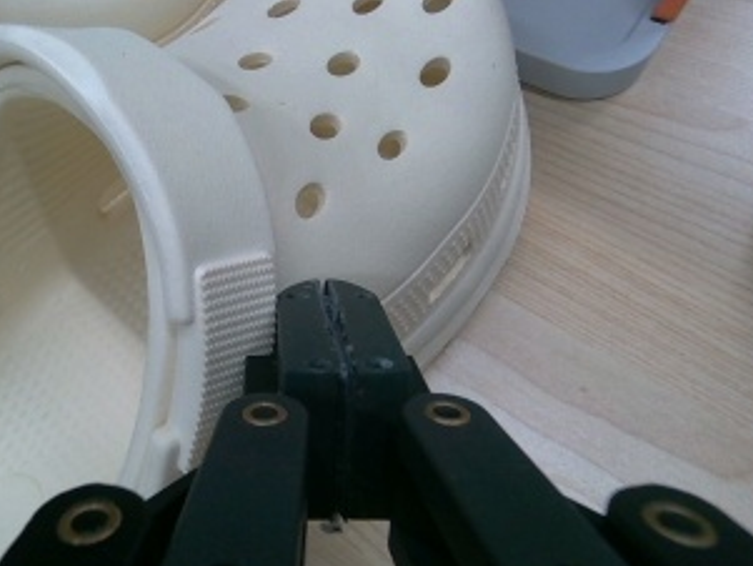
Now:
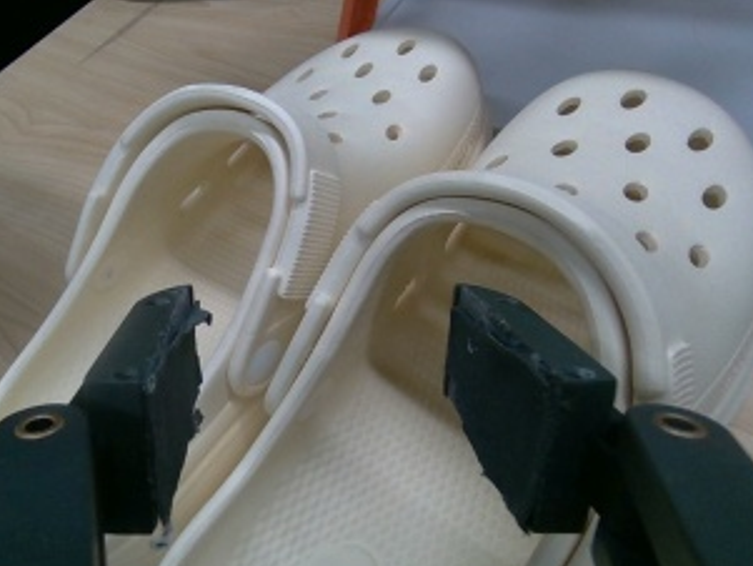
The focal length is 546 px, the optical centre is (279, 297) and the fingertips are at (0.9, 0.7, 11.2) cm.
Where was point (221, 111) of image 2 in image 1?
out of view
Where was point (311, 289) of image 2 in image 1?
out of view
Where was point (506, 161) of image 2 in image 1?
[215, 23]
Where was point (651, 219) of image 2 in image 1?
[347, 98]
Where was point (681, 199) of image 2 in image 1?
[394, 73]
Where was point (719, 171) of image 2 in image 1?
[448, 39]
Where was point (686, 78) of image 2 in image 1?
out of view
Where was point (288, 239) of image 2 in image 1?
out of view
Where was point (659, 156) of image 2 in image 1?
[385, 19]
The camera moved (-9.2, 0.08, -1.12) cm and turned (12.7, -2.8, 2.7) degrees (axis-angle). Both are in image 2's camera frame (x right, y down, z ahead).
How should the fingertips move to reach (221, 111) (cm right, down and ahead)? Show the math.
Match in image 1: out of view, so can't triangulate
Depth by eye ≈ 16.3 cm
Right of the camera = (x - centre x) · depth / focal length = (221 - 279) · 16.3 / 546 = -1.7 cm
Down from the camera = (y - centre y) · depth / focal length = (111 - 297) · 16.3 / 546 = -5.6 cm
Offset = (right, down, depth) - fingertips = (-1.7, -5.6, 16.3) - (0.9, 0.7, 11.2) = (-2.6, -6.3, 5.1) cm
Would the fingertips close on that exact spot? no
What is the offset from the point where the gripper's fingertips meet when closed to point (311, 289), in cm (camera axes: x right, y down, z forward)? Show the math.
Match in image 1: out of view, so can't triangulate
Depth by eye ≈ 16.2 cm
Right of the camera = (x - centre x) · depth / focal length = (311 - 279) · 16.2 / 546 = 0.9 cm
Down from the camera = (y - centre y) · depth / focal length = (289 - 297) · 16.2 / 546 = -0.2 cm
Offset = (right, down, depth) - fingertips = (0.9, -0.2, 16.2) - (0.9, 0.7, 11.2) = (0.0, -0.9, 5.0) cm
Would the fingertips close on that exact spot? no
